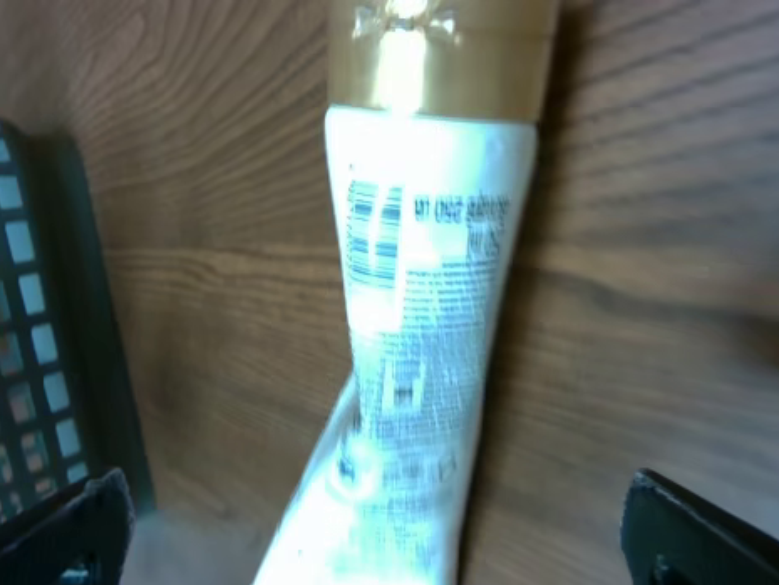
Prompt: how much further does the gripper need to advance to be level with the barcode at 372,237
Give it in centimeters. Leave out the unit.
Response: 3.6

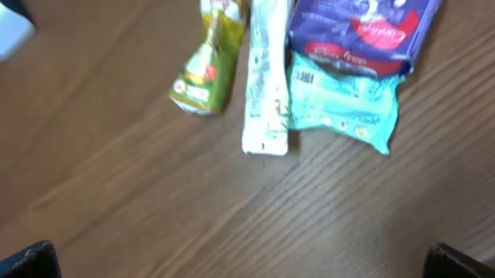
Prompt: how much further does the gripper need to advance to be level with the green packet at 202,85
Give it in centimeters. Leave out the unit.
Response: 31.9

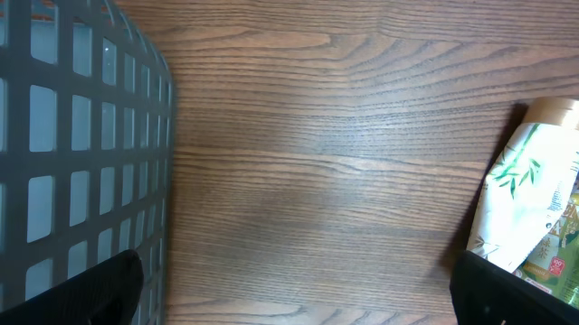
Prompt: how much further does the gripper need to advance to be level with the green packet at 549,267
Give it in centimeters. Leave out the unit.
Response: 12.9

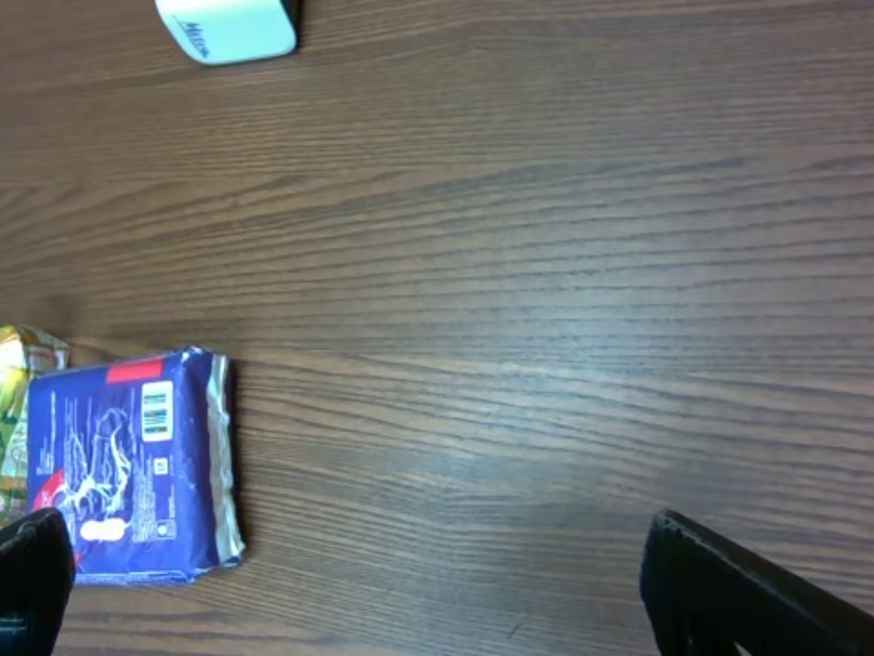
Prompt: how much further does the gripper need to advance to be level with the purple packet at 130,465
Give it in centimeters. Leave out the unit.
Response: 19.7

